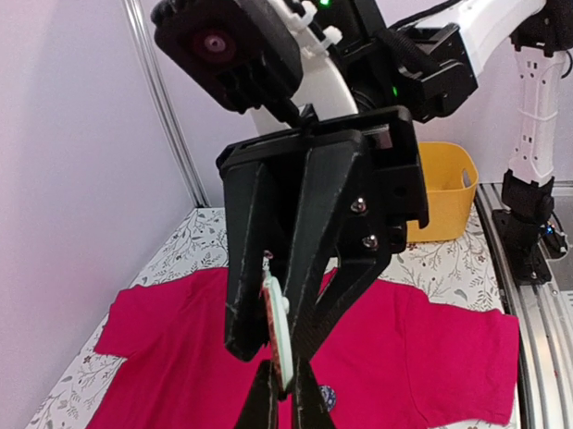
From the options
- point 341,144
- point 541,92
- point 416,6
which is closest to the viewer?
point 341,144

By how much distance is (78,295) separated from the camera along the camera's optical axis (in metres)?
0.513

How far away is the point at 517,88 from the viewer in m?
0.504

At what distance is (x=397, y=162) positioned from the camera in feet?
0.422

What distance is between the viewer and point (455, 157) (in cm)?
57.5

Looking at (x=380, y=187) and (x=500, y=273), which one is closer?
(x=380, y=187)

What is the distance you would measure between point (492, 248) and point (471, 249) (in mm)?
48

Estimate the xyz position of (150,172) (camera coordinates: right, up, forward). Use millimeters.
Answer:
(-335, 103, 724)

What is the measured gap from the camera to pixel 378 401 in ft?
1.057

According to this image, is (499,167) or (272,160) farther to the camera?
(499,167)

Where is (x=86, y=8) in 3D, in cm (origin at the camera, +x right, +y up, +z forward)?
(-43.8, 45.1, 49.3)

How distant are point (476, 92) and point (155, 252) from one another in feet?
2.698

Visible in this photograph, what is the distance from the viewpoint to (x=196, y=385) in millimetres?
391

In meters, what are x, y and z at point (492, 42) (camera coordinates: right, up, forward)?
(0.182, 0.151, 0.209)

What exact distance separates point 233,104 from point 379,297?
0.415 metres

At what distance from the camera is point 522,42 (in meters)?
0.282

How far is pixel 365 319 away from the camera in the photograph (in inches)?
16.91

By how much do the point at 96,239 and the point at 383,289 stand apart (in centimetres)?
55.5

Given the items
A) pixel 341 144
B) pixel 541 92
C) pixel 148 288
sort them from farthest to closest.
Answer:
1. pixel 148 288
2. pixel 541 92
3. pixel 341 144

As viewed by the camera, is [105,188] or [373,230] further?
[105,188]

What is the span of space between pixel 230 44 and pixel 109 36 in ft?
2.334

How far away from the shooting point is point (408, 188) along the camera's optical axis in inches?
5.23

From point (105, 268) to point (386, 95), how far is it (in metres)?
0.626
